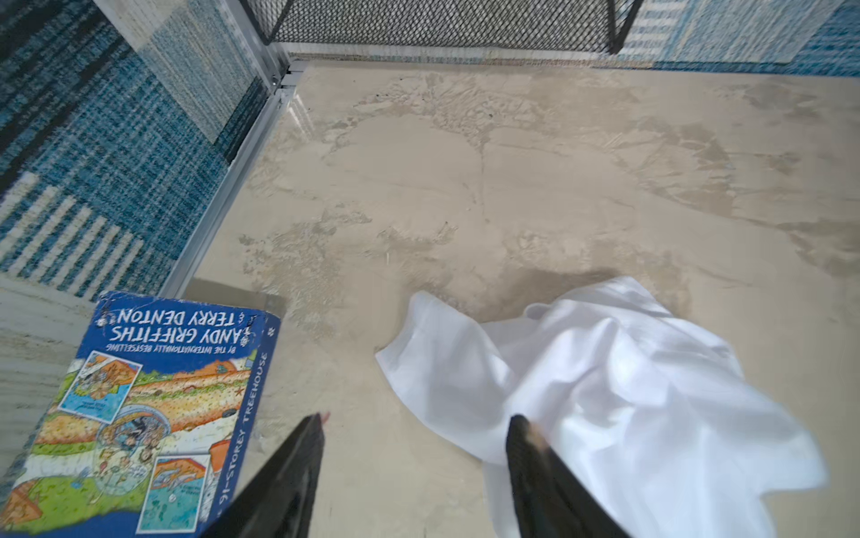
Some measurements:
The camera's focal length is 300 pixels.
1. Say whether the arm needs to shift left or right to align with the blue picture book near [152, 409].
Left
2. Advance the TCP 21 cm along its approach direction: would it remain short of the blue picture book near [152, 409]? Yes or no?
No
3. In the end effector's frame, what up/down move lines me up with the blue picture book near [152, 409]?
9.6 cm down
